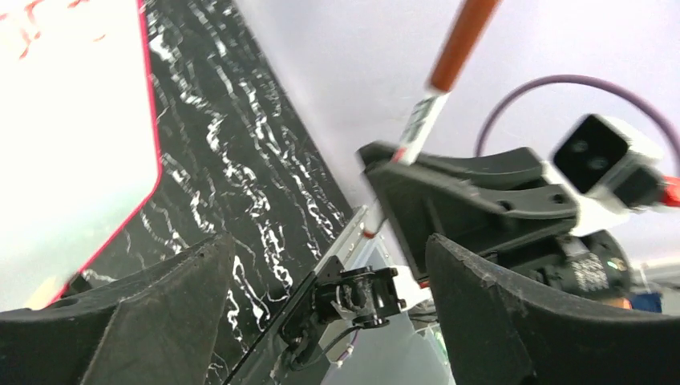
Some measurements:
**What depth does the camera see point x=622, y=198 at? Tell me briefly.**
Point x=622, y=198 lies at roughly 20.6 centimetres from the camera.

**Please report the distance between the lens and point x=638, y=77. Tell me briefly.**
The estimated depth of point x=638, y=77 from the camera is 50.0 centimetres.

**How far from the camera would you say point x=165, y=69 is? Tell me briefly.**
The depth of point x=165, y=69 is 49.2 centimetres.

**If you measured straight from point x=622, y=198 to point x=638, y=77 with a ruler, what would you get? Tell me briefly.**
Taking depth into account, point x=622, y=198 and point x=638, y=77 are 43.7 centimetres apart.

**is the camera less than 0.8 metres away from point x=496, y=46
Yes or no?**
yes

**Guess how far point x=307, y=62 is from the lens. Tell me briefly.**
Relative to the camera, point x=307, y=62 sits at a depth of 70.1 centimetres.

